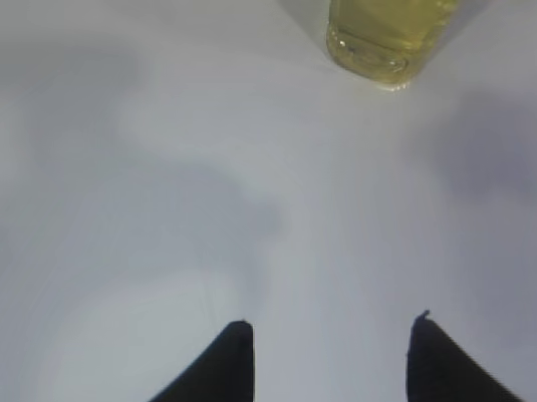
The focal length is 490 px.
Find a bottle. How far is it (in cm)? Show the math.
Location: (379, 39)
Endpoints: (327, 43), (436, 43)
Size in pixels = 436 − 327 = 109 px
True size ≈ 6.4 cm
Depth = focal length × true size / size in pixels = 490 × 6.4 / 109 = 28.8 cm
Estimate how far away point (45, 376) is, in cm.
28.7
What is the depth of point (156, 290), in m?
0.292
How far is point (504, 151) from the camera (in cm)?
30.6
